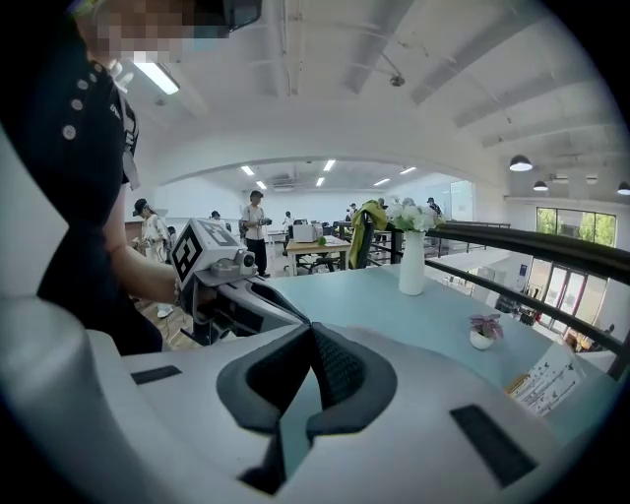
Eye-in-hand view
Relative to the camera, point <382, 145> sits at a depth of 2.3 meters.
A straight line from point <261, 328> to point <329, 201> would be 5.8 meters long.
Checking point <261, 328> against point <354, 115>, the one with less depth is point <261, 328>.
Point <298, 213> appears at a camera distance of 5.6 meters.
